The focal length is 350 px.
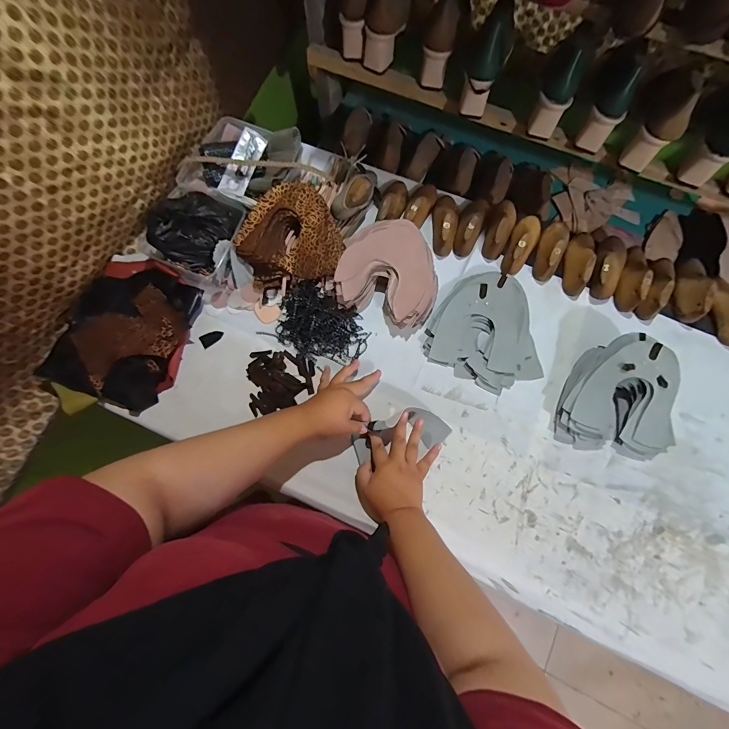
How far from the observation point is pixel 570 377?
629 millimetres

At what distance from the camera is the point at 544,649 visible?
1183mm

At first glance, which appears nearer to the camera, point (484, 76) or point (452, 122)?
point (484, 76)

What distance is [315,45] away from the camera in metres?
0.731

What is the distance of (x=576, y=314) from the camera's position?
2.224ft

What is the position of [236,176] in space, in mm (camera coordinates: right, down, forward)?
(-262, -385, 712)

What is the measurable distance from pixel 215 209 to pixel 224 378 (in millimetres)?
322

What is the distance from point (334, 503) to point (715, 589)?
1.997 feet

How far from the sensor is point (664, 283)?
2.069ft

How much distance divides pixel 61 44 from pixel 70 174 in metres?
0.164

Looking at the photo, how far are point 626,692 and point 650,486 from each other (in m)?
1.097

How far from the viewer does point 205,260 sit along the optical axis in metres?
0.660

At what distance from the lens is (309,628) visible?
0.224 m

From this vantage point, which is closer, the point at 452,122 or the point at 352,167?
the point at 352,167

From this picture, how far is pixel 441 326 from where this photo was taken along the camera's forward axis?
650 mm

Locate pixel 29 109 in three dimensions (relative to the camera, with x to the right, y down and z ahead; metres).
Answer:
(-0.448, -0.341, 0.464)

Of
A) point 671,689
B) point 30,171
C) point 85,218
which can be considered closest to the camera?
point 30,171

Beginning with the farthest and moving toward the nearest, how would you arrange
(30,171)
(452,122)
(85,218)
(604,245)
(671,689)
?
(671,689), (452,122), (604,245), (85,218), (30,171)

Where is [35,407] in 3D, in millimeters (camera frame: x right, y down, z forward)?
(-632, 84, 668)

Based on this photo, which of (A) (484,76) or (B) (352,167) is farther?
(B) (352,167)

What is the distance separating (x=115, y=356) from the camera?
0.619 meters

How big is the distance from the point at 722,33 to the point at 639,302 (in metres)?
0.379

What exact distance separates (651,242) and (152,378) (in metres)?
1.171
